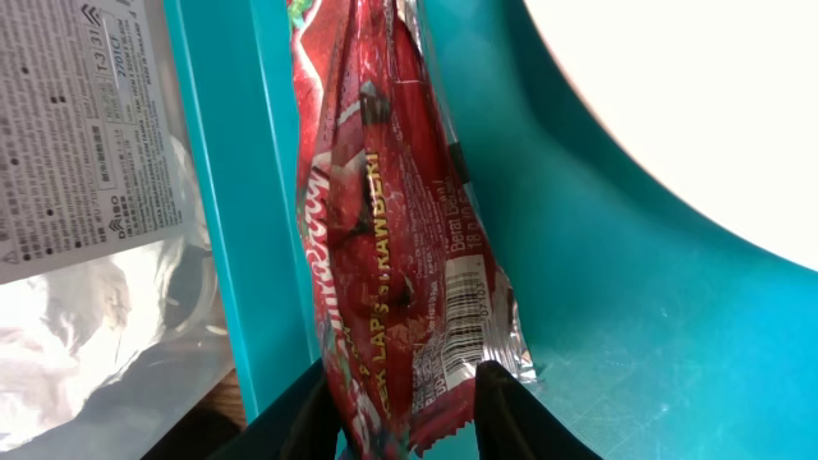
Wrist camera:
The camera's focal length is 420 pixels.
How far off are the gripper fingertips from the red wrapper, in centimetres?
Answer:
2.7 cm.
